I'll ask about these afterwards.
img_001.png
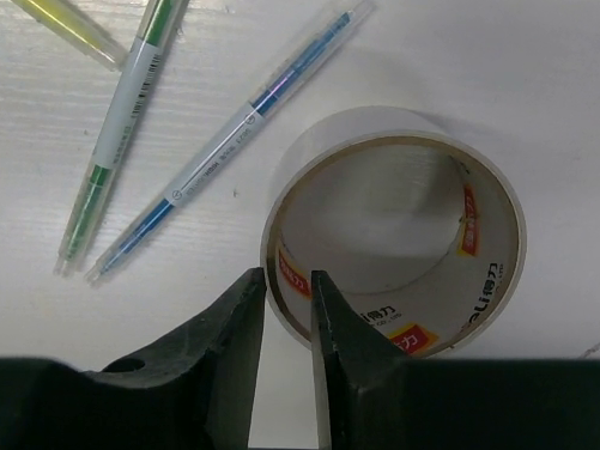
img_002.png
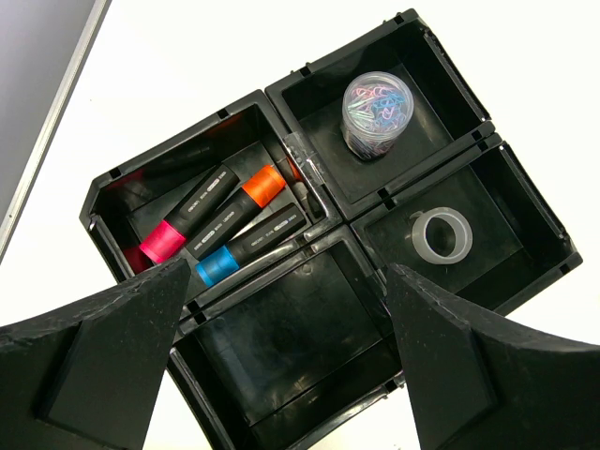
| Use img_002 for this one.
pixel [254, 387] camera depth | 325 mm. |
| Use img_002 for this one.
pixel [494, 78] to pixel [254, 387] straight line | 384 mm. |
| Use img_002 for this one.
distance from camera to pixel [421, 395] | 106 mm. |
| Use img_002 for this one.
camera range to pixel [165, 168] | 290 mm. |
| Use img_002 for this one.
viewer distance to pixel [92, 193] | 269 mm. |
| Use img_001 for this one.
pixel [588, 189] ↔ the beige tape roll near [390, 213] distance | 81 mm. |
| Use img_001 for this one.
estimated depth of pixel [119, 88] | 166 mm. |
